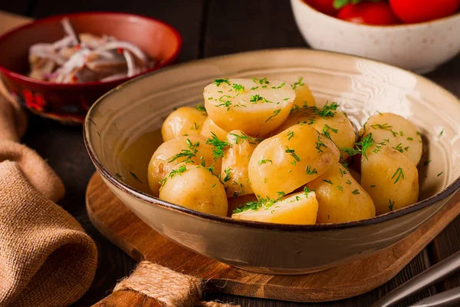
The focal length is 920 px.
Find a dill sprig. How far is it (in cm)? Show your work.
Location: (259, 203)
Edges: (233, 212), (284, 196)
Size in pixels = √((284 − 233)² + (212 − 196)²) = 53 px
Physical size ≈ 3.2 cm
Distance from the camera = focal length × physical size / size in pixels = 920 × 3.2 / 53 = 55.5 cm
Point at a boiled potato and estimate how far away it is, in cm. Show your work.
Location: (290, 160)
Edges: (250, 179), (331, 140)
Size in pixels = √((331 − 250)² + (179 − 140)²) = 90 px
Physical size ≈ 5.3 cm
Distance from the camera = focal length × physical size / size in pixels = 920 × 5.3 / 90 = 54.2 cm
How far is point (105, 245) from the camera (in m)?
0.651
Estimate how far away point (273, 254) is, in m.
0.531
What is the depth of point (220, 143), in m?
0.586
